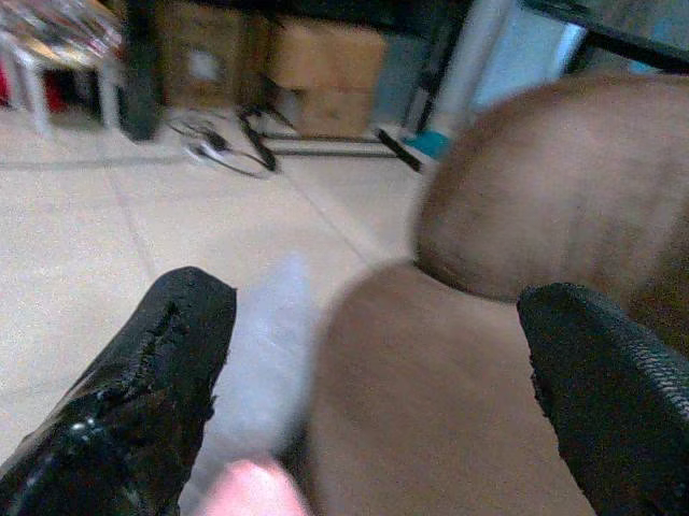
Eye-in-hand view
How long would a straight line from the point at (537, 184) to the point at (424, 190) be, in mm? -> 142 mm.
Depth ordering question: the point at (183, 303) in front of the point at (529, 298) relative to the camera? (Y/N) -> Y.
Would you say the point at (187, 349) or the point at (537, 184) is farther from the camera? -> The point at (537, 184).
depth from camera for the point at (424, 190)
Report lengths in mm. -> 599 mm.
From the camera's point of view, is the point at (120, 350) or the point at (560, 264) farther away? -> The point at (560, 264).
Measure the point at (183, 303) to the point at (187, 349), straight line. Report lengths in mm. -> 11 mm.
